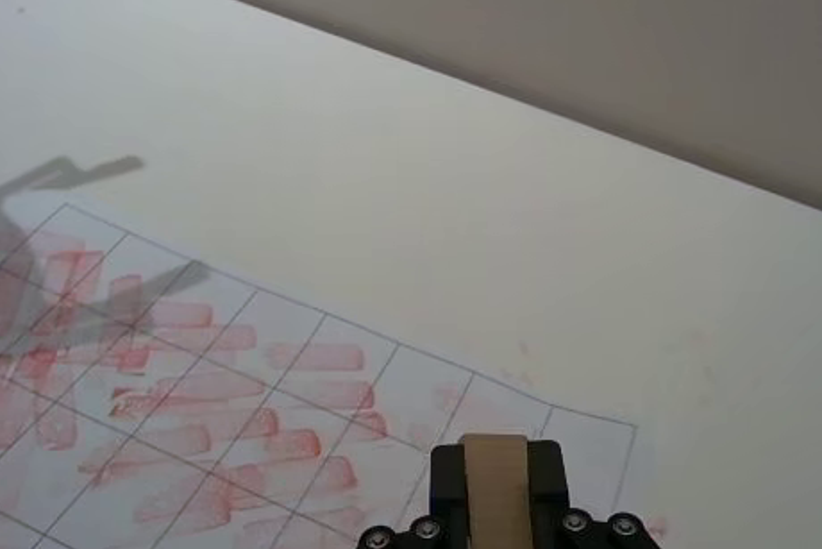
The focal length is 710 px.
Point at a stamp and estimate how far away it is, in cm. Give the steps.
Position in the image: (497, 521)
Edge pixels: (470, 521), (529, 520)
Span in pixels = √((529 - 470)² + (521 - 520)²) = 59 px
Physical span ≈ 1.3 cm
Distance from the camera = focal length · physical span / span in pixels = 710 · 1.3 / 59 = 15.6 cm
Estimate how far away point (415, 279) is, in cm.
29.7
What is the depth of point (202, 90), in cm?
35.9
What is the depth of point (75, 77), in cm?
35.3
